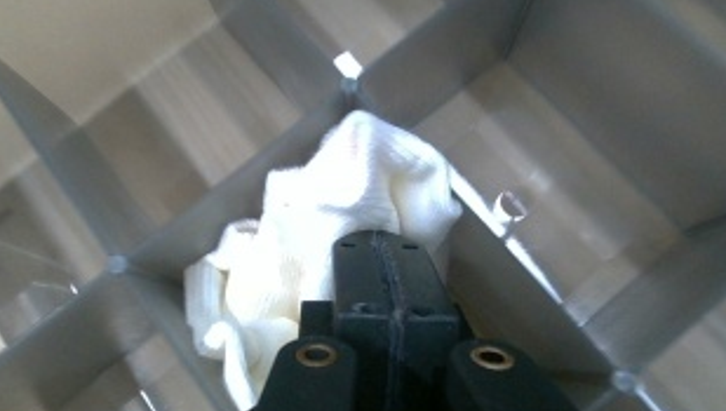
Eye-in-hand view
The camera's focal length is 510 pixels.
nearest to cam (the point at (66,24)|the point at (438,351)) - The point at (438,351)
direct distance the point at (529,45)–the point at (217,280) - 108 mm
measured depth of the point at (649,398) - 135 mm
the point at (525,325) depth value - 116 mm
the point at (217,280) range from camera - 114 mm
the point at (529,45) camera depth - 151 mm
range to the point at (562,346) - 104 mm
